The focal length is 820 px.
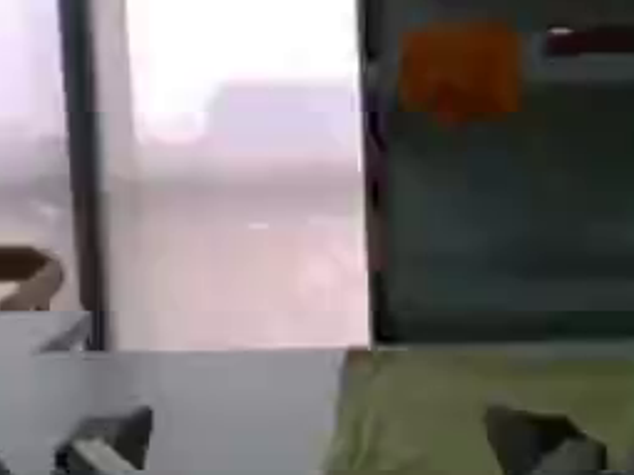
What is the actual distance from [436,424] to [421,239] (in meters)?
1.115

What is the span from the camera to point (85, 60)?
6.306 feet

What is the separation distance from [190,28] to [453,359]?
1358 mm

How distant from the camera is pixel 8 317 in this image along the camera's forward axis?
993 mm

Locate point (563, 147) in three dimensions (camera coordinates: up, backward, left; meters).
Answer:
(0.178, -1.647, -0.484)

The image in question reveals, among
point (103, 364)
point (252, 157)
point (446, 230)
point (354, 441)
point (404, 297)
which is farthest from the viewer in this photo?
point (252, 157)

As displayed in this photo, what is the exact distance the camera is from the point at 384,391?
25.87 inches

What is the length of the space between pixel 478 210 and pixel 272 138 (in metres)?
0.511

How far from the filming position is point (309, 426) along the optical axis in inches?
23.21

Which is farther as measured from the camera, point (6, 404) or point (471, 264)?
point (471, 264)

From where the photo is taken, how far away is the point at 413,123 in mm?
1659

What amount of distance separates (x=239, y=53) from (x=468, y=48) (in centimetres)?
74.3

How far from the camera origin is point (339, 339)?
75.89 inches

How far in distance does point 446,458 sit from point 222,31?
4.986 feet

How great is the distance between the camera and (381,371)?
0.710 meters

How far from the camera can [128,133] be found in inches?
76.12

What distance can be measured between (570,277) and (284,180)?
2.403 ft

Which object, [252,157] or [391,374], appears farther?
[252,157]

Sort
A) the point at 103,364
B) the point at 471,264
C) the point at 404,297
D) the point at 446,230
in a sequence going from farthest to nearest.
the point at 446,230, the point at 471,264, the point at 404,297, the point at 103,364

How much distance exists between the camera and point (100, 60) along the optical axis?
1920 millimetres

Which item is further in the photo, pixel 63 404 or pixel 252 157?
pixel 252 157

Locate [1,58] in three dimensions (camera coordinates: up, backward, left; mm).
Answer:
(438, -1954, 773)

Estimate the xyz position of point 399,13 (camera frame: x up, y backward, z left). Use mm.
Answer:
(455, -1668, -164)
